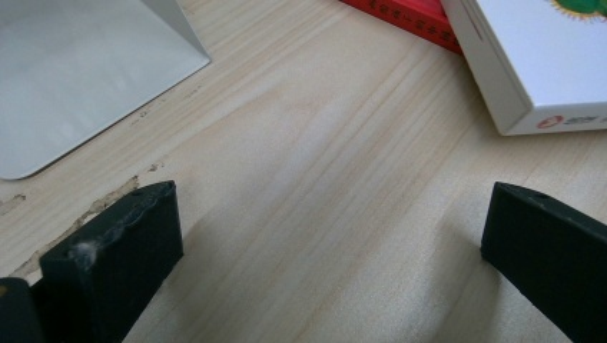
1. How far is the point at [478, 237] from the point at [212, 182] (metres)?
0.09 meters
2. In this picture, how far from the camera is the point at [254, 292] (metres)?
0.09 meters
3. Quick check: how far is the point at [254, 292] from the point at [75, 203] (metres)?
0.07 meters
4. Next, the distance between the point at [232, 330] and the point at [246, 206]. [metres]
0.04 meters
